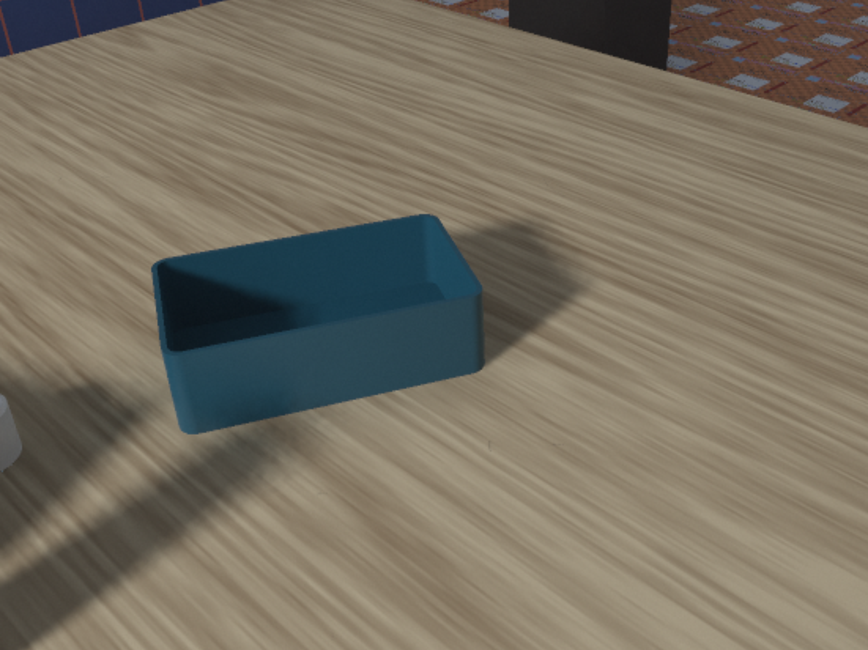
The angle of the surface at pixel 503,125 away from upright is 90 degrees.
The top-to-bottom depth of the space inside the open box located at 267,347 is 34 mm.
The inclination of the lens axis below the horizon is 34 degrees.
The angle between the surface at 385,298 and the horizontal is 2 degrees.
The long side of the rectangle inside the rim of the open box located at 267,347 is 116 mm.
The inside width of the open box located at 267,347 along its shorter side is 69 mm.
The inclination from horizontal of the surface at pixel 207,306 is 90 degrees.
